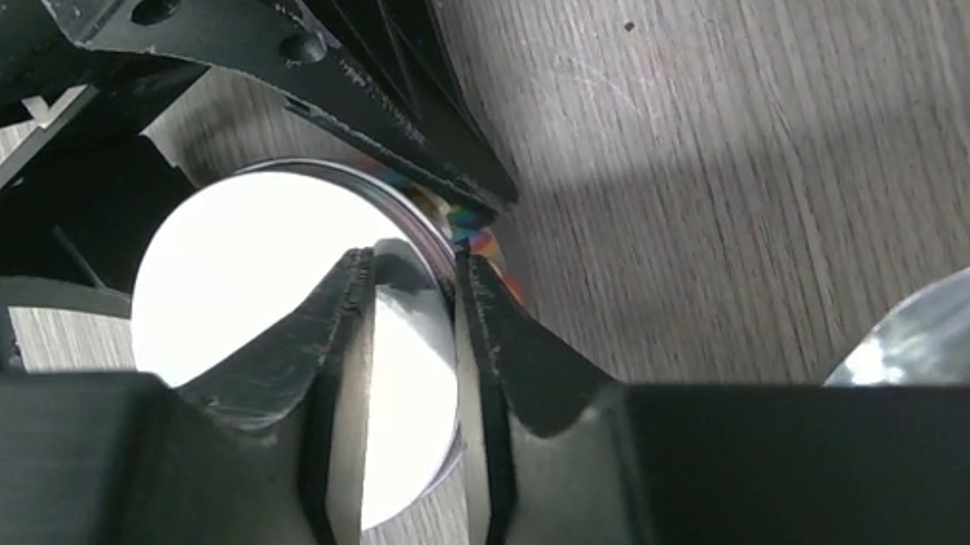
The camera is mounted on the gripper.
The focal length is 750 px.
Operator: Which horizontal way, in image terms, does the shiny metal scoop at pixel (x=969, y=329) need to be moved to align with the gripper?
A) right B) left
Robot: B
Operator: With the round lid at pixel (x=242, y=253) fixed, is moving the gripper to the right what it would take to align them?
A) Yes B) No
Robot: B
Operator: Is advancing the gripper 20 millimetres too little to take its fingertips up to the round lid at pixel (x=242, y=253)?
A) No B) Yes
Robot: A
